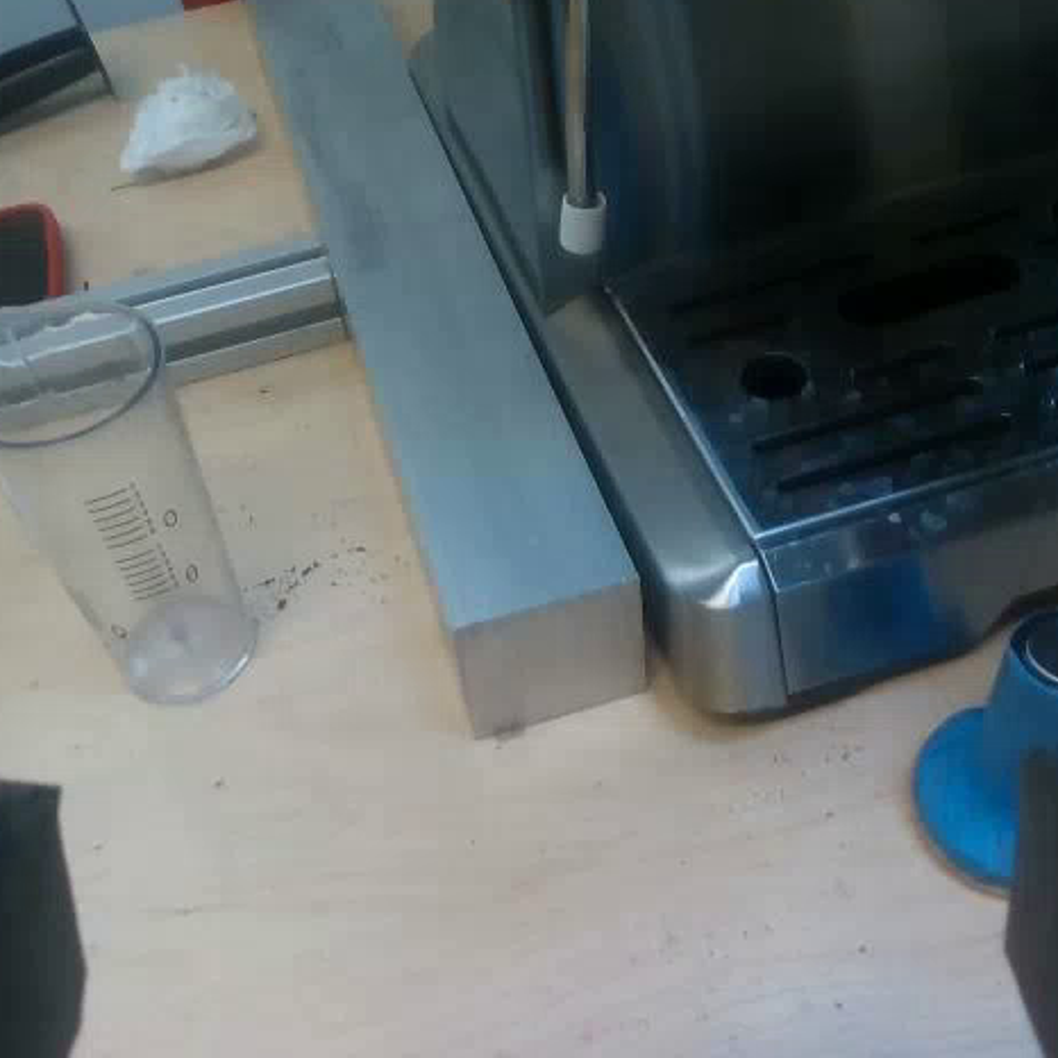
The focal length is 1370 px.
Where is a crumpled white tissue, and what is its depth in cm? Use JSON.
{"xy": [191, 123], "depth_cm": 58.5}
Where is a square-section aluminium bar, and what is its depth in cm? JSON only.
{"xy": [452, 423], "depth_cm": 40.5}
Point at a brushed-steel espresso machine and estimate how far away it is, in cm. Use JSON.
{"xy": [725, 582], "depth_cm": 35.0}
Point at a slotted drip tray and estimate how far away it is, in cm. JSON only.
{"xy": [952, 355], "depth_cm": 39.0}
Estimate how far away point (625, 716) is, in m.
0.391
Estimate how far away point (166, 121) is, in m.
0.582
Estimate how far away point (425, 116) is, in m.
0.514
